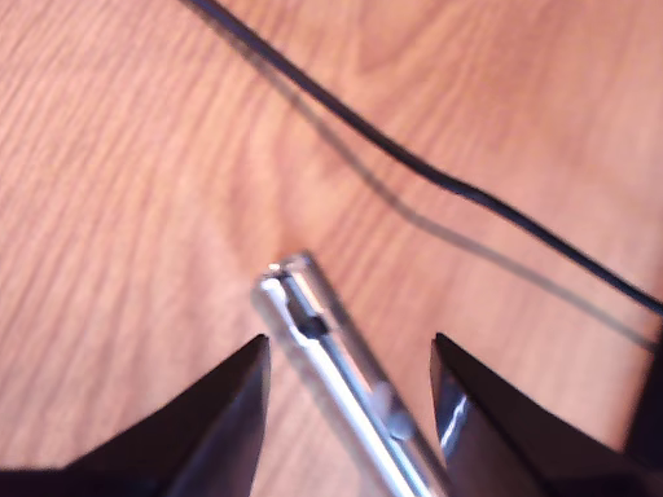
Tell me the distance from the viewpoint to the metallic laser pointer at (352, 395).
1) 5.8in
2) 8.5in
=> 1
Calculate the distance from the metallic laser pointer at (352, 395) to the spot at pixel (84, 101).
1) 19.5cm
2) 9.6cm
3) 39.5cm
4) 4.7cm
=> 2
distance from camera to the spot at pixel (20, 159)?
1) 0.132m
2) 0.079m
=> 1
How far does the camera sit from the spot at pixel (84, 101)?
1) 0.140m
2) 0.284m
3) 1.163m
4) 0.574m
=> 1
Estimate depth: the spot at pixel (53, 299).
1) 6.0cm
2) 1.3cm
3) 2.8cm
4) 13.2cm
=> 4
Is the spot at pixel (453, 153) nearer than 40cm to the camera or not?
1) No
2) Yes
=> 2
